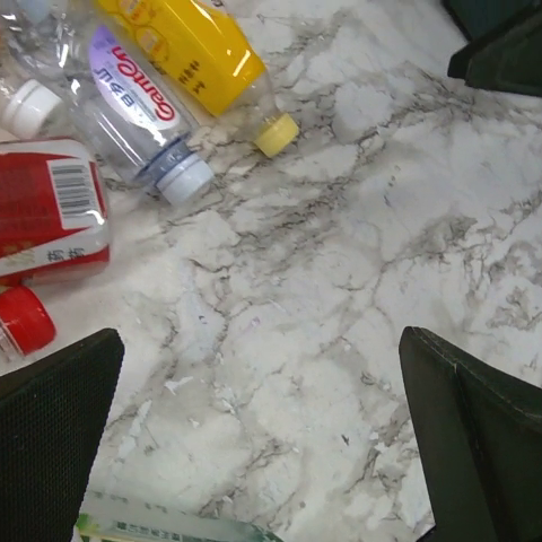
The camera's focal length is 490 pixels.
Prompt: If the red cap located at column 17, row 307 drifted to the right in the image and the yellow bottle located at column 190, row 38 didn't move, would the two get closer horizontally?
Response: yes

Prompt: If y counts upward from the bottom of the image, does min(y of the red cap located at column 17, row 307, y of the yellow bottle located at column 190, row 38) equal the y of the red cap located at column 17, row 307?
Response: yes

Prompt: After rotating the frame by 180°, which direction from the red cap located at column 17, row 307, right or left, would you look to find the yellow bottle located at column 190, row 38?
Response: left

